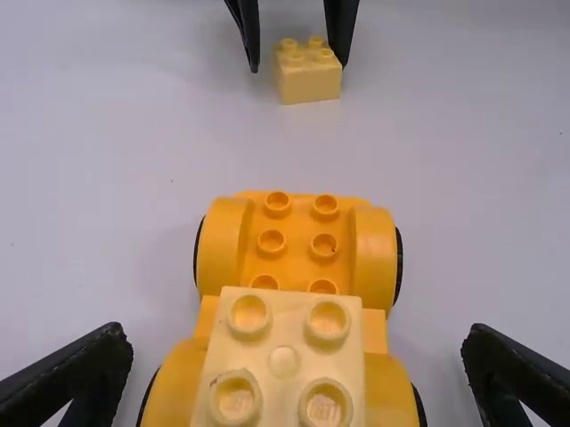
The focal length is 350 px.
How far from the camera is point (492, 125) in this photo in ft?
0.596

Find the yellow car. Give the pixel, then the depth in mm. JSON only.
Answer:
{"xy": [298, 241], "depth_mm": 108}

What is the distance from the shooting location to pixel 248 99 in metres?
0.194

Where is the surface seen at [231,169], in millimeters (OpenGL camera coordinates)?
(-28, 22, -158)

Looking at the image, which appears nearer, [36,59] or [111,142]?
[111,142]

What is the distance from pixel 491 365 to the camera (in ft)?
0.268

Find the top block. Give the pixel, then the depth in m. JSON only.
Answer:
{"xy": [283, 351], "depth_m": 0.069}

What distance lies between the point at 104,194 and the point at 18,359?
0.225 ft

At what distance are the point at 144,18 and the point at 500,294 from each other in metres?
0.295

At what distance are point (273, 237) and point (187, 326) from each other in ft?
0.133

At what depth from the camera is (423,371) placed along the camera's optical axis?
0.104 metres

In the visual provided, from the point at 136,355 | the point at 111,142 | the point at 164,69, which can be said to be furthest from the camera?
the point at 164,69

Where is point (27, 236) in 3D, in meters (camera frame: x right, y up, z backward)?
(-0.103, -0.008, -0.134)

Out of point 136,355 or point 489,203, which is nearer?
point 136,355

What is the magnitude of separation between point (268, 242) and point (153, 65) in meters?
0.172

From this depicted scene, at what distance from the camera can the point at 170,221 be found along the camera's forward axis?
0.139m

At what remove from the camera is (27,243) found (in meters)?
0.132

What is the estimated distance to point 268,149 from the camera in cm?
16.8

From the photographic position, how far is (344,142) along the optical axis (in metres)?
0.171
